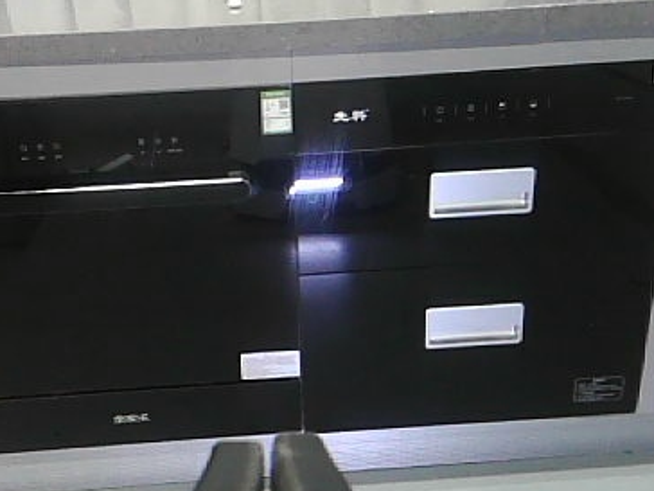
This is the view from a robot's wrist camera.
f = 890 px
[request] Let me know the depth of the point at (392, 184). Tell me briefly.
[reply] Close to 4.6 ft.
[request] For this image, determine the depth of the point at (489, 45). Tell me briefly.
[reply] Maybe 4.3 ft.
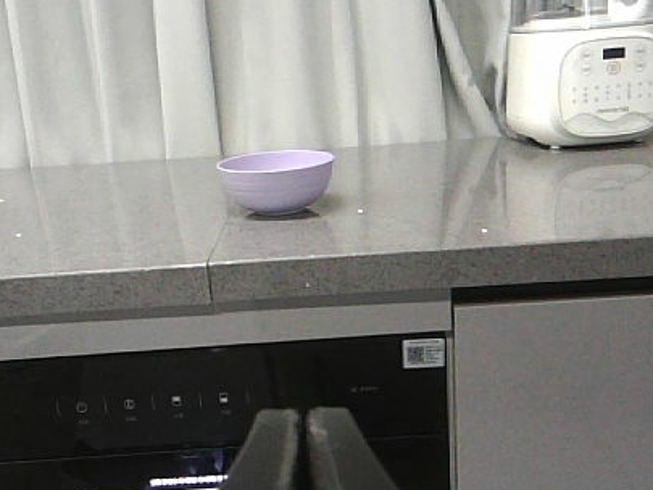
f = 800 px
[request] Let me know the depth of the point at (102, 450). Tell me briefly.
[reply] Close to 2.7 ft.
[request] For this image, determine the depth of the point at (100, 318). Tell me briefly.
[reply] Maybe 2.5 ft.
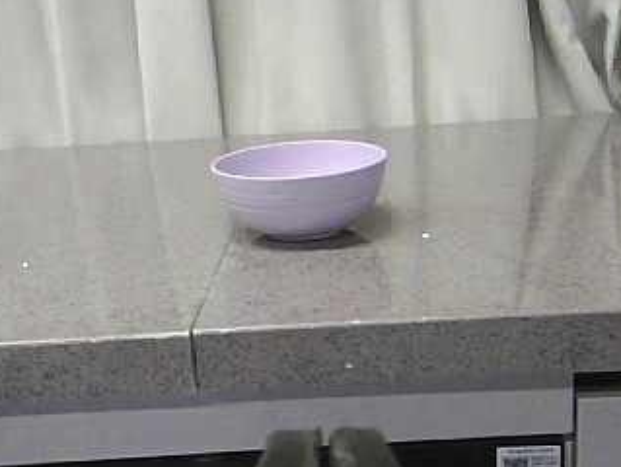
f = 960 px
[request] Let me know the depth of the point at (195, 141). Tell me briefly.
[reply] Close to 3.9 ft.
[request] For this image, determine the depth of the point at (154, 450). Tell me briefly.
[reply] Maybe 2.0 ft.
